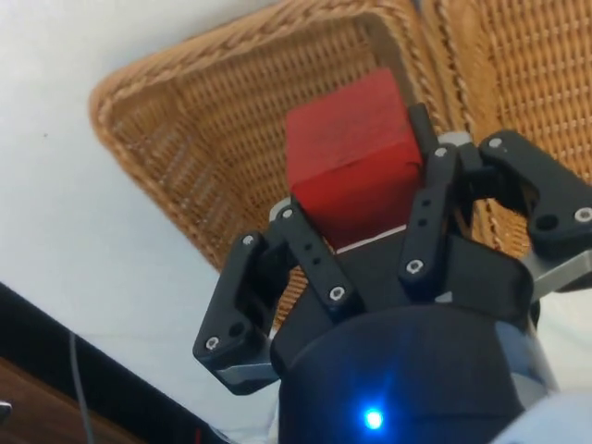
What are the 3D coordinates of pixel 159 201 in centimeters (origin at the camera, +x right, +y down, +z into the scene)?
(-9.5, -2.1, 38.5)

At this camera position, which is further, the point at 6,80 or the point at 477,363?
the point at 6,80

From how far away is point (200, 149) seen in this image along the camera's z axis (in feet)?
1.34

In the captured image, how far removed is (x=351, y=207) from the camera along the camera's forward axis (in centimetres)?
19.1

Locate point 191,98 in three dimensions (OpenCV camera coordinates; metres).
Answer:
(-0.072, -0.091, 0.384)

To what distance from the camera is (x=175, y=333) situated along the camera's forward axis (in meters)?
0.65

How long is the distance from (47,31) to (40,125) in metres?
0.08

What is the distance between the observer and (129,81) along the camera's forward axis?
312mm

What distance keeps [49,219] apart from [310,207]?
0.38 meters

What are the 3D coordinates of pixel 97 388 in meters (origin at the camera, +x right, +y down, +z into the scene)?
(-0.340, 0.265, 0.964)

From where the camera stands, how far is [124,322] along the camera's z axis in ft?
2.07

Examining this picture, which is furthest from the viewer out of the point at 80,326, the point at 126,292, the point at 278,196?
the point at 80,326

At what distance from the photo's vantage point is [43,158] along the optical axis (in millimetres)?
441

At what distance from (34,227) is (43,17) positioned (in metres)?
0.22

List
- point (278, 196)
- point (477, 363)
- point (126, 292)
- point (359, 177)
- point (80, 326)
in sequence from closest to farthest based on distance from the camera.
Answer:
point (477, 363), point (359, 177), point (278, 196), point (126, 292), point (80, 326)

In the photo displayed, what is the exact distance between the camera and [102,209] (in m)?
0.48

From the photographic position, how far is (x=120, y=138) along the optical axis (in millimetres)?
346

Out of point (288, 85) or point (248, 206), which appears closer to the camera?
point (288, 85)

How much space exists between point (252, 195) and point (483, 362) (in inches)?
14.14

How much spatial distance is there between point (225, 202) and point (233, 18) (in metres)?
0.14

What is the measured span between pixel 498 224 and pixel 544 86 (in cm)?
9.4

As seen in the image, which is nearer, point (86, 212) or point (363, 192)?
point (363, 192)

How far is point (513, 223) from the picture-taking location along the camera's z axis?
0.42m
